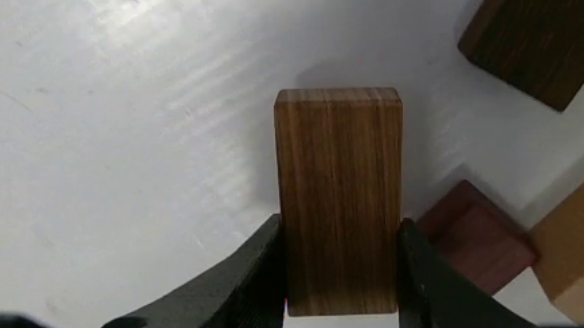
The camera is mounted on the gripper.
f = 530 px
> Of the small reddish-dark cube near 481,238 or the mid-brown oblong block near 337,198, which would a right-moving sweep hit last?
The small reddish-dark cube
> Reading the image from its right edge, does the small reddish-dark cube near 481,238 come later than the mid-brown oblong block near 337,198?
No
